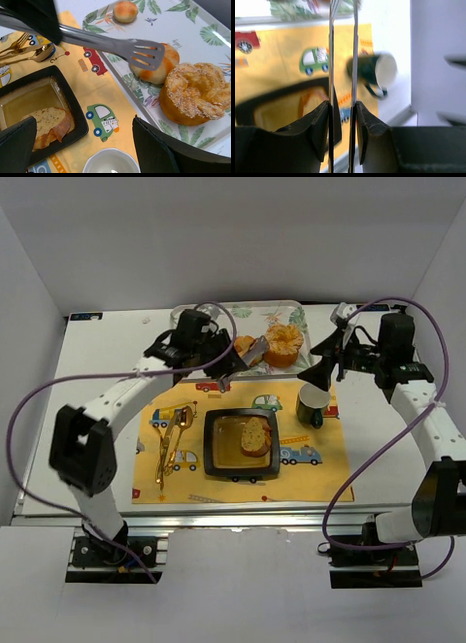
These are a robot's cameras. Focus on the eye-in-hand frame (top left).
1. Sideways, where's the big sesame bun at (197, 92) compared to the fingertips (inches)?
8.4 right
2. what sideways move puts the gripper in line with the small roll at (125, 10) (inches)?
3.6 right
